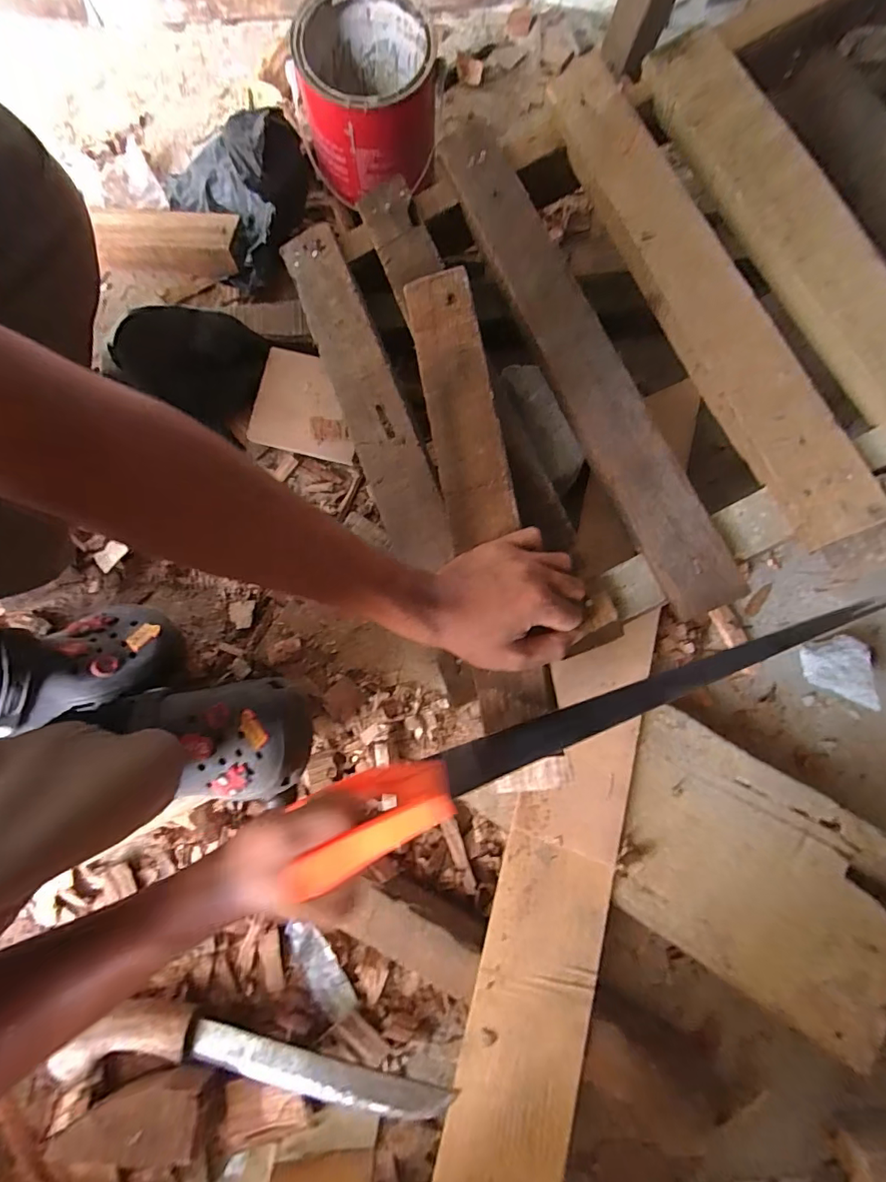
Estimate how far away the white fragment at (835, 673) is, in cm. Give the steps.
Opposite edges: (802, 673), (874, 673)
True span: about 7.5 cm
Apparent span = 874 - 802 = 72 px
Focal length: about 470 px
Depth = focal length * true span / apparent span = 470 * 7.5 / 72 = 49.0 cm
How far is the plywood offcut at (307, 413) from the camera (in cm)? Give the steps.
Opposite edges: (247, 428), (355, 454)
True span: about 12.9 cm
Apparent span = sqrt((355 - 247)^2 + (454 - 428)^2) = 111 px
Depth = focal length * true span / apparent span = 470 * 12.9 / 111 = 54.6 cm
